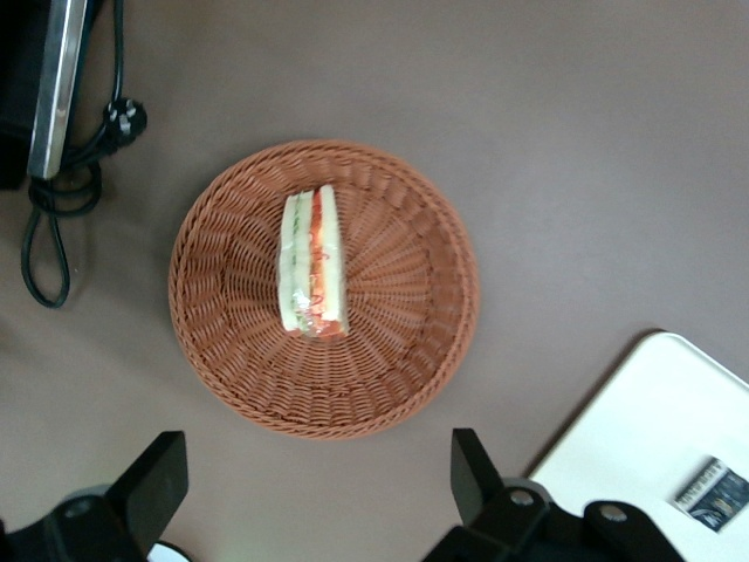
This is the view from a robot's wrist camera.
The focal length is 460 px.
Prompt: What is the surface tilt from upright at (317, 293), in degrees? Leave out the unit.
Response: 52

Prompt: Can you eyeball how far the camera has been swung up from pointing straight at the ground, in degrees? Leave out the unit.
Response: 12

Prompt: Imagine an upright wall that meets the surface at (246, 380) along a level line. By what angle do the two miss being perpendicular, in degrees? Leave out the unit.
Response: 53

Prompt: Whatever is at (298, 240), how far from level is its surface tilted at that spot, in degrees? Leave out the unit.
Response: 52

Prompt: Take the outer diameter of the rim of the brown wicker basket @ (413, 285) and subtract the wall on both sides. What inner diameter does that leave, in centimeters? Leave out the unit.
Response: 27

